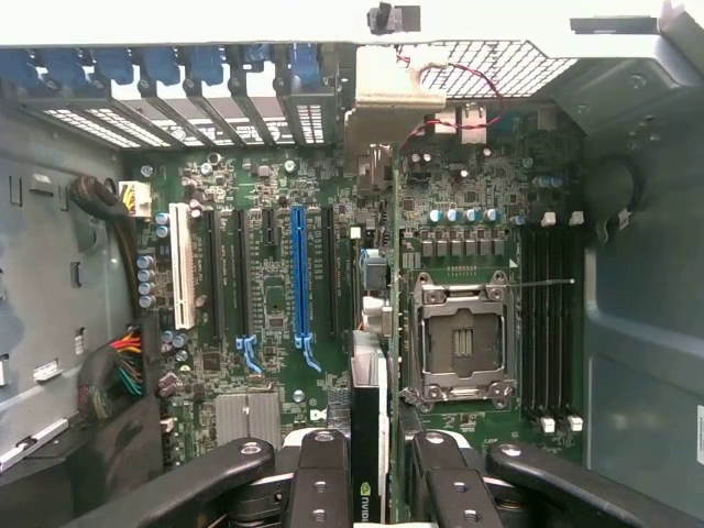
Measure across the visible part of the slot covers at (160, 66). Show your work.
Physical span ≈ 1.4 cm
Endpoints: (143, 66), (177, 66)
Apparent span = 177 - 143 = 34 px
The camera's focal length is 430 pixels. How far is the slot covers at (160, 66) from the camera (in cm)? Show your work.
Depth = focal length × physical span / apparent span = 430 × 1.4 / 34 = 17.7 cm
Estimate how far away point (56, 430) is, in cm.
21.9
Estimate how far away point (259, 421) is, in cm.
31.0
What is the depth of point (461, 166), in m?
0.308
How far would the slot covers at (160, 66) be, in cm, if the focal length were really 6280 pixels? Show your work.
Depth = focal length × physical span / apparent span = 6280 × 1.4 / 34 = 258.6 cm
